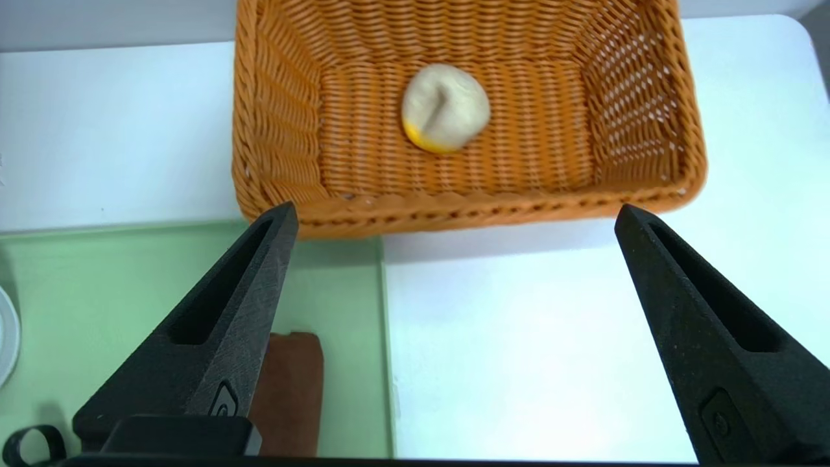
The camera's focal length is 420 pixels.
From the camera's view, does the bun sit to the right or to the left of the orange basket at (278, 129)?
right
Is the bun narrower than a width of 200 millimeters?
yes
